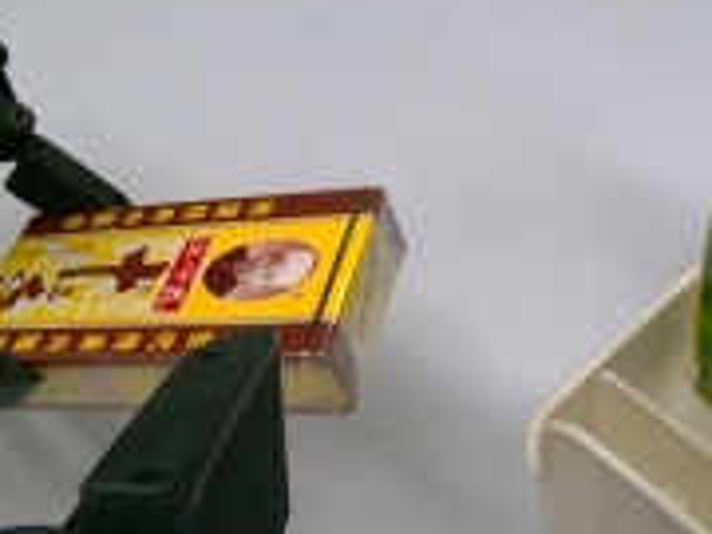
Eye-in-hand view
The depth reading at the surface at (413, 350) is 32.5 centimetres.
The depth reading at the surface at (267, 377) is 9.1 centimetres.
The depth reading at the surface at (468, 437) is 29.5 centimetres.
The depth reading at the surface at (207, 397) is 8.3 centimetres.
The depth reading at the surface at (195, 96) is 45.7 centimetres.
